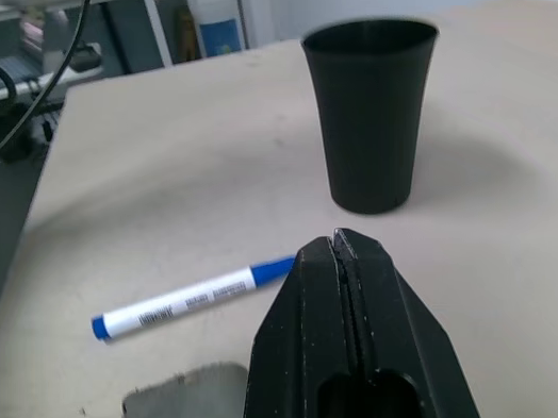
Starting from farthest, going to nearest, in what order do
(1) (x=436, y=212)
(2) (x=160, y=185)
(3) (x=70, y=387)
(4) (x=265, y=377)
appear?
(2) (x=160, y=185) → (1) (x=436, y=212) → (3) (x=70, y=387) → (4) (x=265, y=377)

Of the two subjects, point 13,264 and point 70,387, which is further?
point 13,264

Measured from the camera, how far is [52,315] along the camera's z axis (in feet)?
0.861

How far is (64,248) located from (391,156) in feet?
0.799

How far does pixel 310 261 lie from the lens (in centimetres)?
7.9

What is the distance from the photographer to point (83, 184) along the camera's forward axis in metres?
0.395

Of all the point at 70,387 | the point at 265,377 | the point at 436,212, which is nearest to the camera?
the point at 265,377

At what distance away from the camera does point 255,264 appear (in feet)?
0.887

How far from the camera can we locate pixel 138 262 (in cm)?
29.0

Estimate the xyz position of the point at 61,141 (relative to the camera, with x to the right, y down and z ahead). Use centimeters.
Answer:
(-24.7, -7.6, 49.0)

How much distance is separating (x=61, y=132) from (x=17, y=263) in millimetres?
253

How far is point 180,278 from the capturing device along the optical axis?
0.890 ft

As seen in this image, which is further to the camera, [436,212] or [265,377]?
[436,212]

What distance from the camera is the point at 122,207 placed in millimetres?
350

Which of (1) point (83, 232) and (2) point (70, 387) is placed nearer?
(2) point (70, 387)

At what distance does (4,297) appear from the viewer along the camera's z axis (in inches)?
11.15

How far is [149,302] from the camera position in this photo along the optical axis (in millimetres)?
240

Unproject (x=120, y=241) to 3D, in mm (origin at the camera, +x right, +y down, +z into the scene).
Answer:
(-115, 24, 312)

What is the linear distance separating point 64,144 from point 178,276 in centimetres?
29.6

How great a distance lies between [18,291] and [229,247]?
0.474 feet

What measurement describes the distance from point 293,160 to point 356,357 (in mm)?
309

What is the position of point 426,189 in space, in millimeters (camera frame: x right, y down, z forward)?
(107, -14, 304)
